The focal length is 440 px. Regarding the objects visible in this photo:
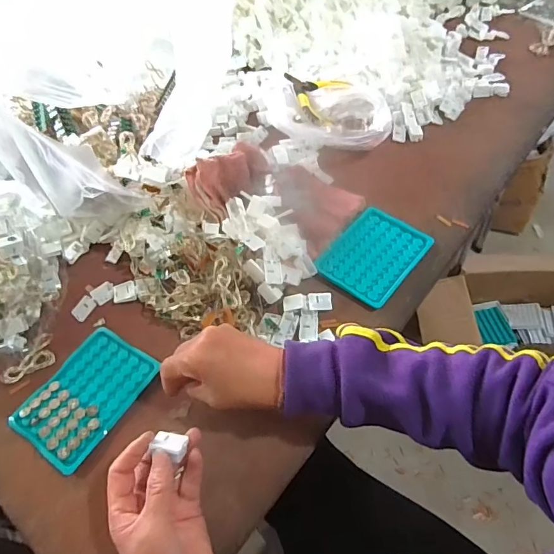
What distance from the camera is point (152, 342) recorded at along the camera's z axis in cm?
49.4

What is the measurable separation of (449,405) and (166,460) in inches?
8.57

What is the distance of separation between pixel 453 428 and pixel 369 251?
10.30 inches

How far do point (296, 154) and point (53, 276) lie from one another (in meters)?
0.39

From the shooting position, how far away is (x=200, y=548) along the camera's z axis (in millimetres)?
342

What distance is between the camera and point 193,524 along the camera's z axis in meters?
0.35

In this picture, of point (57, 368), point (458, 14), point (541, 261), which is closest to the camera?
point (57, 368)

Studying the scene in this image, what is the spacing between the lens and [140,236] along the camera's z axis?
0.53 metres

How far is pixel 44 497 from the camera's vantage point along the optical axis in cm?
39.4

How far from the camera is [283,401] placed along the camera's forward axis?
35.2 centimetres

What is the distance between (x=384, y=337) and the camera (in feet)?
1.25

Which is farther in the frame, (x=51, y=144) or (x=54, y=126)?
(x=54, y=126)

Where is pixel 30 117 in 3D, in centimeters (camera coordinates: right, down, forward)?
(-34.5, -22.3, 61.0)

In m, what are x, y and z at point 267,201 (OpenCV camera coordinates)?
(-0.011, -0.093, 0.543)

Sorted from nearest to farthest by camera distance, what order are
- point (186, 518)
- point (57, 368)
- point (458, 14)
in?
1. point (186, 518)
2. point (57, 368)
3. point (458, 14)

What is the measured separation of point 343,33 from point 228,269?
0.59 metres

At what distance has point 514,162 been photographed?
65.3cm

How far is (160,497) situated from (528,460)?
0.26 metres

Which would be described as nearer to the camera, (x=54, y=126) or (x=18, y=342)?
(x=18, y=342)

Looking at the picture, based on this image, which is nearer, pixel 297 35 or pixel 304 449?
pixel 304 449

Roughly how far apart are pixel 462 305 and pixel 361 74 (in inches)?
25.50

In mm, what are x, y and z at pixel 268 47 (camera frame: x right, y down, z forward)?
(-16, -434, 834)

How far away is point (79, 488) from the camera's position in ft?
1.31
